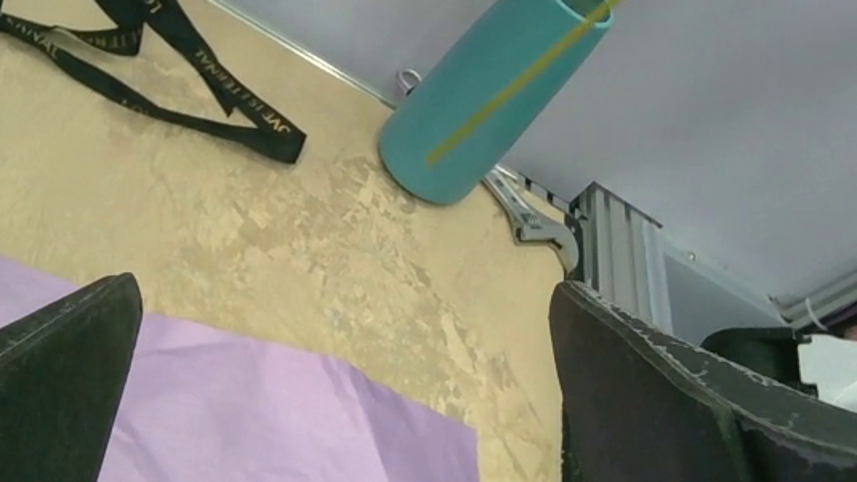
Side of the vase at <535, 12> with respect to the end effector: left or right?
right
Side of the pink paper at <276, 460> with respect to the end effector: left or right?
left
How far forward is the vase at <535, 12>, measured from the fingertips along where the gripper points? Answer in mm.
327 mm
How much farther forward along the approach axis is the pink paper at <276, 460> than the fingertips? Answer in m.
0.065 m
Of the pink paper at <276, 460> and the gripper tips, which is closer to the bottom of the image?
the pink paper at <276, 460>
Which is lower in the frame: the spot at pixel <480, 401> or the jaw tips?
the spot at pixel <480, 401>
